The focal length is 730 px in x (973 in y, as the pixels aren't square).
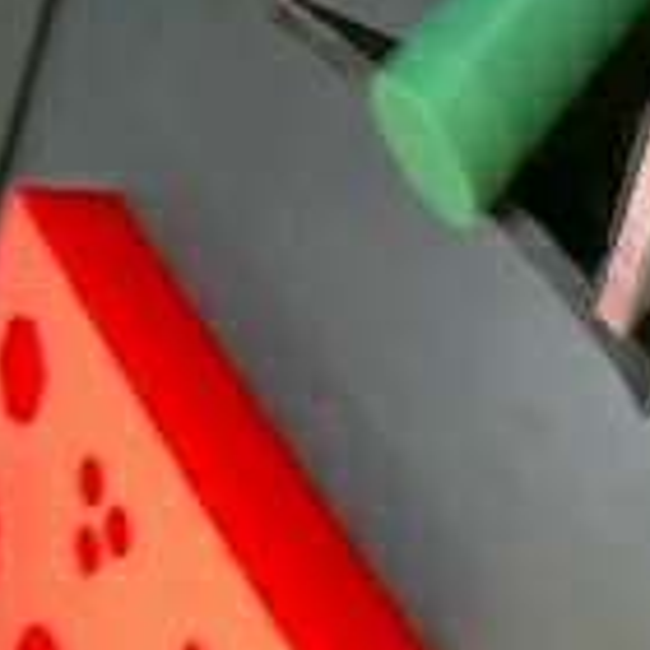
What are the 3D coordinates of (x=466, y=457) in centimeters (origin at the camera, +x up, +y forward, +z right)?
(-3.3, 24.2, 4.8)

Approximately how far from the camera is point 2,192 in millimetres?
423

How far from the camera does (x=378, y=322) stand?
263mm

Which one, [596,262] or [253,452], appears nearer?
[596,262]

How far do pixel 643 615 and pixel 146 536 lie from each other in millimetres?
167

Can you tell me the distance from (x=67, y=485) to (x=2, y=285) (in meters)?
0.08

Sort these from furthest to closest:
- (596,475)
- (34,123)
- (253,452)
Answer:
(34,123)
(253,452)
(596,475)

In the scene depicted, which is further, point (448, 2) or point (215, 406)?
point (215, 406)

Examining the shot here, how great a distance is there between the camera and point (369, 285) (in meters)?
0.26

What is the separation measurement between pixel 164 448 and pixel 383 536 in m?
0.08

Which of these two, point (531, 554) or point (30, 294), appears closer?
point (531, 554)

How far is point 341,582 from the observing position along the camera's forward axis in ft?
0.85

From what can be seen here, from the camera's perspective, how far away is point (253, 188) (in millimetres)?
299

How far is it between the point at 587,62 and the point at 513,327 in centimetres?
8.9

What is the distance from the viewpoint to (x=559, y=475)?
0.22 m

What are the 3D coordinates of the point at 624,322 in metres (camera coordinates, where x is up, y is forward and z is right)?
(0.000, 0.133, 0.057)

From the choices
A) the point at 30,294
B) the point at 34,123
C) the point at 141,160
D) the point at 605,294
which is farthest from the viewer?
the point at 34,123

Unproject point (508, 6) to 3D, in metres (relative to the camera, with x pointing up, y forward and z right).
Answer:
(0.050, 0.145, 0.038)

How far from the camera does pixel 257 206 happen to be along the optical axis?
0.30 metres

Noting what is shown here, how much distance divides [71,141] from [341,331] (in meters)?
0.18

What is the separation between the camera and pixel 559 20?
0.15m

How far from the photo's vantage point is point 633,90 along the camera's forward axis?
19.4 centimetres

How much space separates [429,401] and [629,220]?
0.450ft
